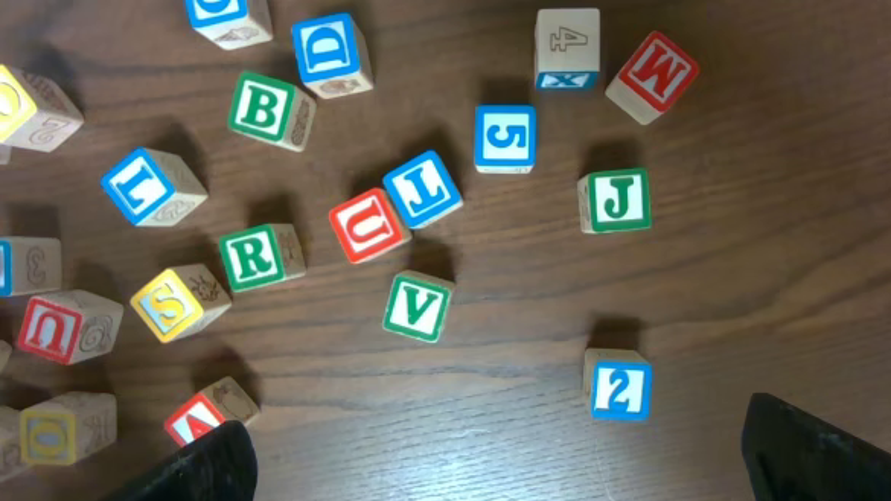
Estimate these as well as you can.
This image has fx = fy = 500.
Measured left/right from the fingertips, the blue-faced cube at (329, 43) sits 3 inches left.
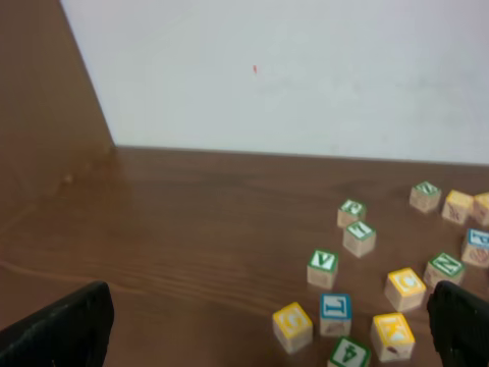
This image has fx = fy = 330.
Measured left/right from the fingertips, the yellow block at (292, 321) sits 1 inch right.
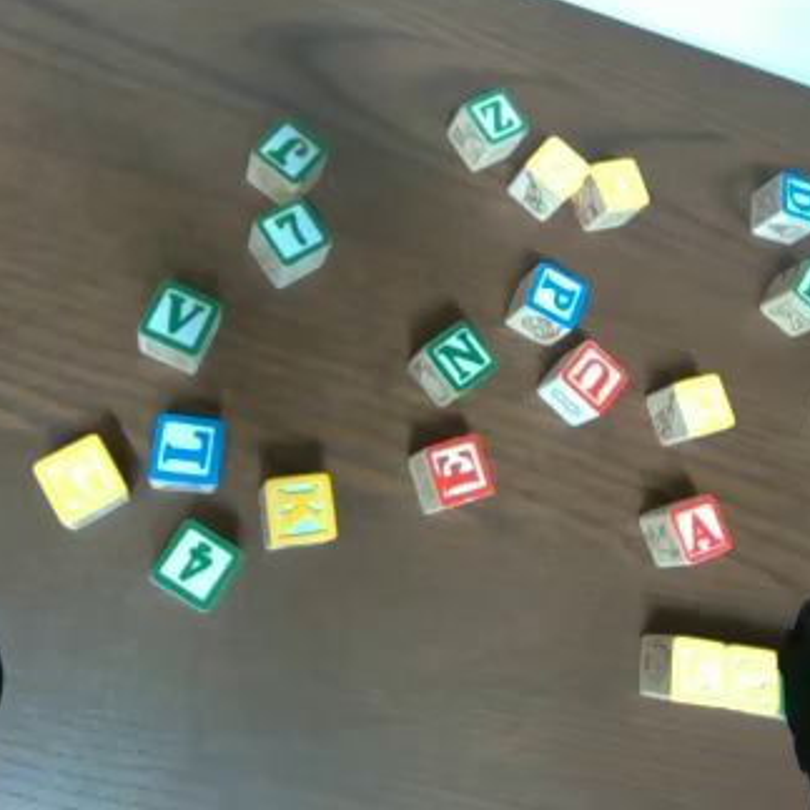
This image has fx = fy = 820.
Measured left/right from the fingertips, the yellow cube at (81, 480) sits 5 inches left.
